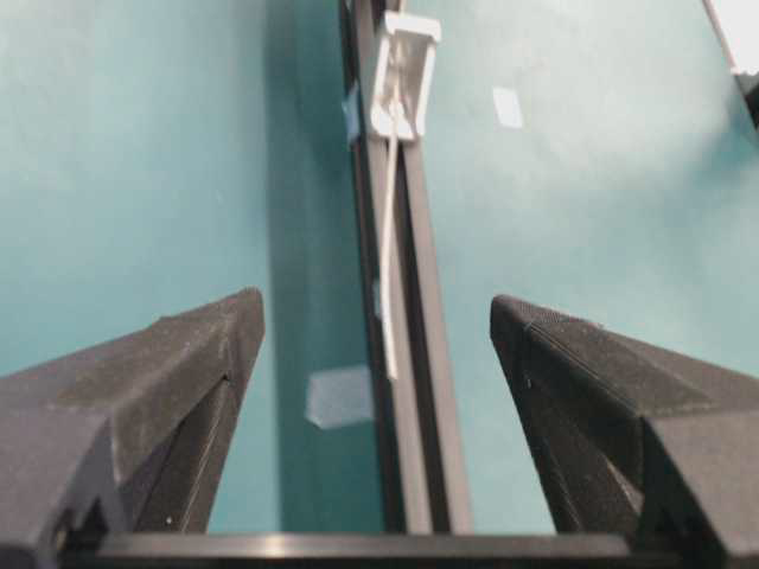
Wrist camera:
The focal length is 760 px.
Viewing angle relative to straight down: 31°
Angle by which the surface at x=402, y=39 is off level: 87°
